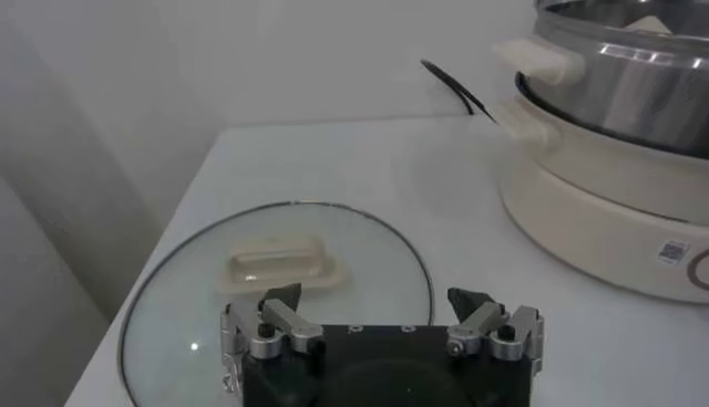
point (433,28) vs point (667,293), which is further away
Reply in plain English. Measured from the camera, the farther of point (433,28) and point (667,293) is point (433,28).
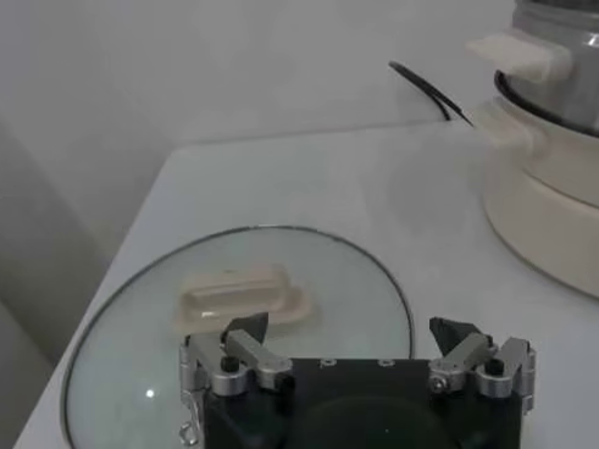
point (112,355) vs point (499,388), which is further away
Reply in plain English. Measured from the camera, the farther of point (112,355) and point (499,388) is point (112,355).
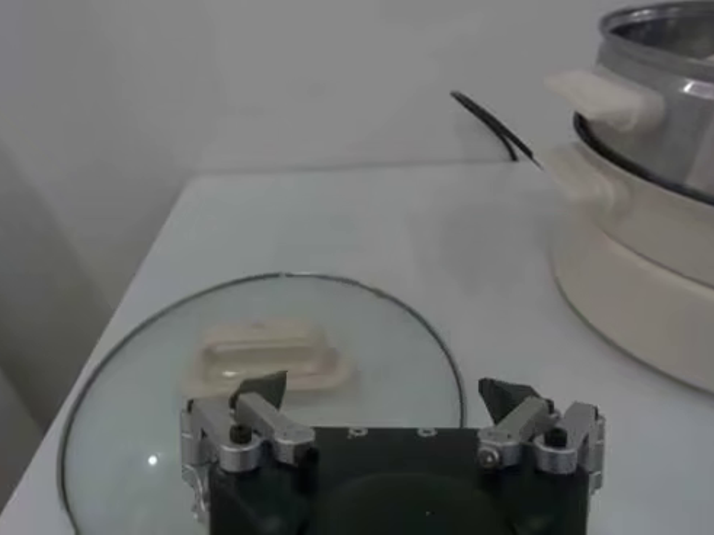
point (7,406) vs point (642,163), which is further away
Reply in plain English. Measured from the camera, the farther of point (7,406) and point (642,163) is point (7,406).
